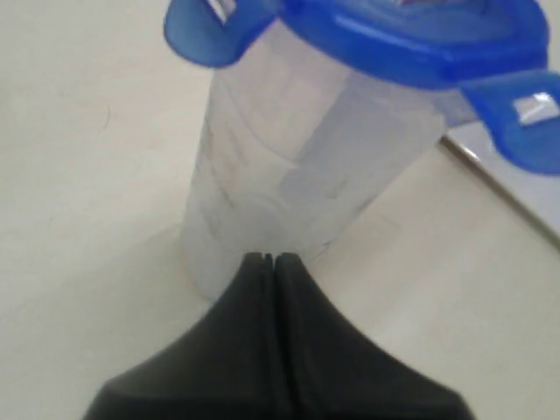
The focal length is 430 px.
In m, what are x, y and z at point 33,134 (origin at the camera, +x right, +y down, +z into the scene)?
(-0.147, -0.034, 0.262)

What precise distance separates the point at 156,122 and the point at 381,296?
0.604ft

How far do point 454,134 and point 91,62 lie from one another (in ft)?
0.96

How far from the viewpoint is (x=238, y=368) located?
0.06 meters

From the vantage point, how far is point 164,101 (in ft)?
1.01

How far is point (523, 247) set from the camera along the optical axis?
31.6 cm

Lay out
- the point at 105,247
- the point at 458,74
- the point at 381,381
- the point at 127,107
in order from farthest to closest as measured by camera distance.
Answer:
the point at 127,107
the point at 105,247
the point at 458,74
the point at 381,381

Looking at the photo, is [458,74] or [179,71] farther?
[179,71]

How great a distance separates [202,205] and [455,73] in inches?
4.54

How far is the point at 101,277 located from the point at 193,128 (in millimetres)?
121

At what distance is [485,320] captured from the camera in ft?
0.88

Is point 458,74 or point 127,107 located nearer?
point 458,74

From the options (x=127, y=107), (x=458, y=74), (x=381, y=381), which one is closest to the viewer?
(x=381, y=381)

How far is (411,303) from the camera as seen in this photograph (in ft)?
0.86

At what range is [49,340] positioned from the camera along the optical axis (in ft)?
0.64

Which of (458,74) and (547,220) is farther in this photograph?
(547,220)

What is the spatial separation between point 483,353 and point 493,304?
0.118 feet

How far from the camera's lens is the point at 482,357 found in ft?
0.83

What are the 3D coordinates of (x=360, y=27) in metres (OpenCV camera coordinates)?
(0.017, -0.034, 0.090)

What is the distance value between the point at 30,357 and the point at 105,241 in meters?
0.06

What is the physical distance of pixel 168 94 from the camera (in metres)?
0.31

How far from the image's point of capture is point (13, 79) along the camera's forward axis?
0.28 metres

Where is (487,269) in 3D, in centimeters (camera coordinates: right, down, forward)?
(14.2, 5.3, 29.4)
